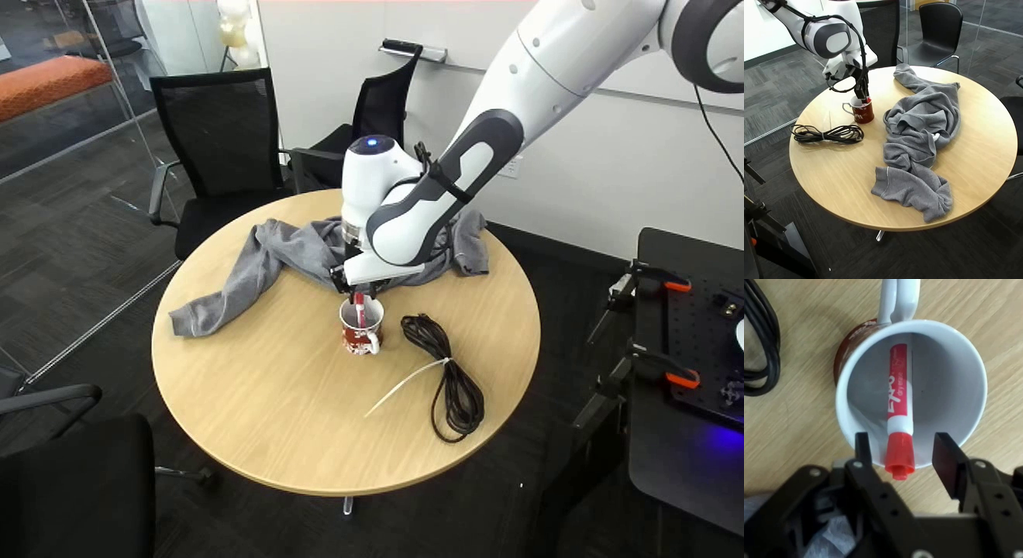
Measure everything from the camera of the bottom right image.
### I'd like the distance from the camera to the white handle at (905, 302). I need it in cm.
about 15.5 cm

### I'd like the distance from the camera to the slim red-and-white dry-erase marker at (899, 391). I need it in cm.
about 18.2 cm

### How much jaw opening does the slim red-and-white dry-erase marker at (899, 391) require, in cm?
about 1.5 cm

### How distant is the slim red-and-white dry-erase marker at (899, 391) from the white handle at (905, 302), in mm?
about 54 mm

